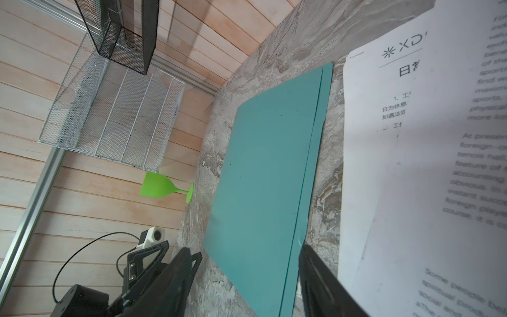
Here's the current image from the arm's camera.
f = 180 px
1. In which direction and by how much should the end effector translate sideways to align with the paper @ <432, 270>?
About 0.118 meters to the right.
